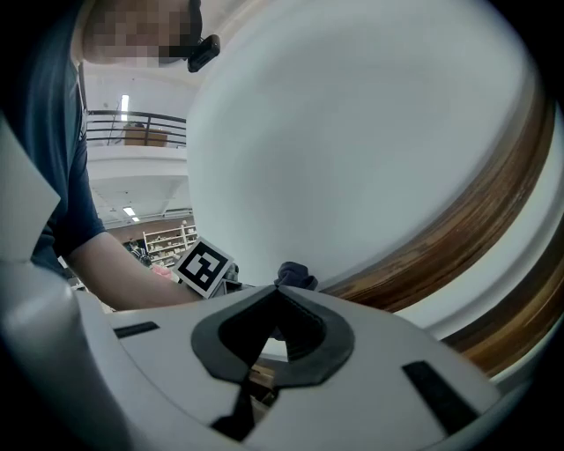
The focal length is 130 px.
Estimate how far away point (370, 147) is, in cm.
17.0
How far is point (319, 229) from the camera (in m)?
0.248
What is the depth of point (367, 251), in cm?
20.0
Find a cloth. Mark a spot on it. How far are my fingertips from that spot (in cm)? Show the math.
Where the fingertips would meet: pixel (273, 286), depth ≈ 10.7 cm
Cloth: pixel (296, 275), depth ≈ 23.3 cm
Forward = object depth − fingertip depth = 23.3 − 10.7 = 12.6 cm
Right of the fingertips ≈ 3.4 cm
Down from the fingertips ≈ 4.1 cm
Straight-line distance = √(forward² + right² + down²) = √(12.6² + 3.4² + 4.1²) = 13.7 cm
